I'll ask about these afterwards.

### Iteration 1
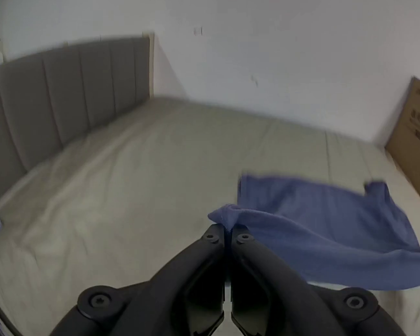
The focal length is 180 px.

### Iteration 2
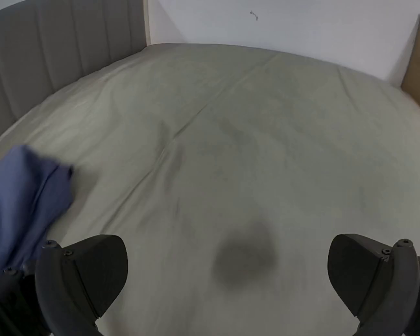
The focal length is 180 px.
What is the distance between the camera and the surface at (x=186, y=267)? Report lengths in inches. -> 5.5 inches.
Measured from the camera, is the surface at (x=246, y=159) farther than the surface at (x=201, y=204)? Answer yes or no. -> Yes.
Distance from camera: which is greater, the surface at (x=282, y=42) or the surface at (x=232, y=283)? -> The surface at (x=282, y=42).
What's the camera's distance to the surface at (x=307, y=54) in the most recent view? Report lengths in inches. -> 27.4 inches.
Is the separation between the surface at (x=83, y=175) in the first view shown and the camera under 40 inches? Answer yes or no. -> Yes.
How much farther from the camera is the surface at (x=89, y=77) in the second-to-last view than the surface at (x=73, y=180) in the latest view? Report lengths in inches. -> 13.2 inches.
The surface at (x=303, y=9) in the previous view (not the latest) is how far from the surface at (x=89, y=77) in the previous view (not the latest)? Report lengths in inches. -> 37.8 inches.
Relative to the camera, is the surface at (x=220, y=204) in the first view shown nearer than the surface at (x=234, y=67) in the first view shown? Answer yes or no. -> Yes.
